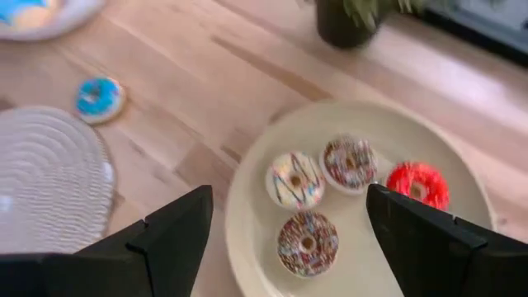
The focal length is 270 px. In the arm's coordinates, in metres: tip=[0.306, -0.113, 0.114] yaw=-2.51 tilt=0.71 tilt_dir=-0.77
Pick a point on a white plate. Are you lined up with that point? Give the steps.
White plate: at (360, 276)
Going straight down, the gripper lands at: (301, 219)
Offset right in the picture ≈ 0.046 m
Offset up in the picture ≈ -0.045 m
Picture right, in the arm's axes = (cos(yaw), sin(yaw)) = (cos(-2.51), sin(-2.51)) = (-0.807, -0.590)
Picture up, in the arm's axes = (-sin(yaw), cos(yaw)) = (0.590, -0.807)
Move = offset right * picture right + offset up * picture up = 0.046 * (-0.807, -0.590) + (-0.045) * (0.590, -0.807) = (-0.064, 0.009) m
Goal = tip + move = (0.306, -0.113) + (-0.064, 0.009) = (0.242, -0.104) m
Length of the move = sqrt((-0.064)^2 + 0.009^2) = 0.065 m
Lined up (within 0.02 m)? 0.065 >= 0.02, so no
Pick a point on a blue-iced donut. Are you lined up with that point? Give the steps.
Blue-iced donut: at (101, 93)
Going straight down, the gripper lands at: (301, 219)
Offset right in the picture ≈ -0.193 m
Offset up in the picture ≈ 0.120 m
Picture right, in the arm's axes = (cos(yaw), sin(yaw)) = (cos(-2.51), sin(-2.51)) = (-0.807, -0.590)
Picture up, in the arm's axes = (-sin(yaw), cos(yaw)) = (0.590, -0.807)
Move = offset right * picture right + offset up * picture up = -0.193 * (-0.807, -0.590) + 0.120 * (0.590, -0.807) = (0.227, 0.017) m
Goal = tip + move = (0.306, -0.113) + (0.227, 0.017) = (0.533, -0.096) m
Length of the move = sqrt(0.227^2 + 0.017^2) = 0.228 m
Lined up (within 0.02 m)? 0.228 >= 0.02, so no
